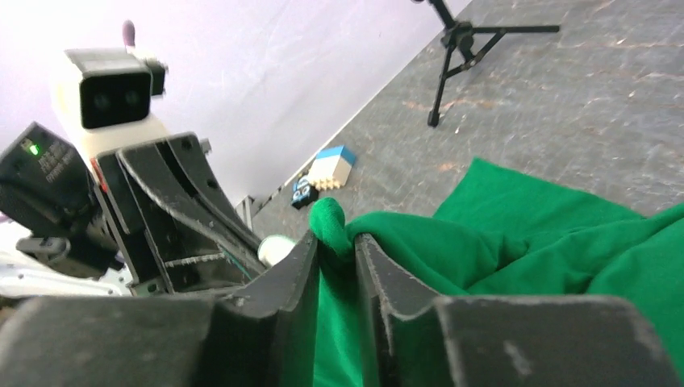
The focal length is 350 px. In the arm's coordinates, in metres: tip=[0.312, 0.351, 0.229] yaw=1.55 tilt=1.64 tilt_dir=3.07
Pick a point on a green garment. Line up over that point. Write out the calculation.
Green garment: pixel (521, 235)
Spot straight below the gripper: (336, 233)
Gap right in the picture ≈ 0.047 m
Gap up in the picture ≈ 0.099 m
Picture right, in the arm's axes = (cos(yaw), sin(yaw)) = (cos(1.55), sin(1.55)) = (0.021, 1.000)
Picture up, in the arm's axes = (-sin(yaw), cos(yaw)) = (-1.000, 0.021)
Move = gap right · picture right + gap up · picture up = 0.047 · (0.021, 1.000) + 0.099 · (-1.000, 0.021) = (-0.098, 0.049) m
Target = tip + move = (0.312, 0.351) + (-0.098, 0.049) = (0.214, 0.400) m
Distance to move = √((-0.098)² + 0.049²) = 0.110 m
Lined up before the move (within 0.02 m)? 0.110 ≥ 0.02, so no
